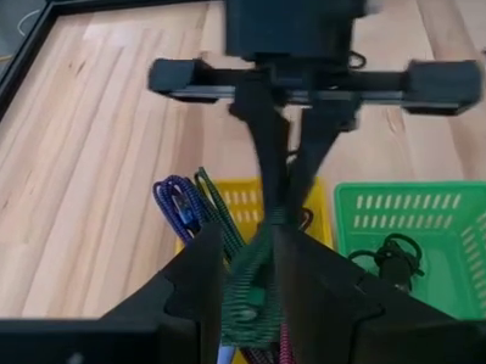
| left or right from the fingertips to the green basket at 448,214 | right |
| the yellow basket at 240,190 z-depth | 13 inches |
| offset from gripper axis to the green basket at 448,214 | right 7 inches, down 3 inches |
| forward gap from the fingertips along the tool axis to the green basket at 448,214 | 7 inches |
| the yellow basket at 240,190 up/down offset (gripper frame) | down 3 inches |
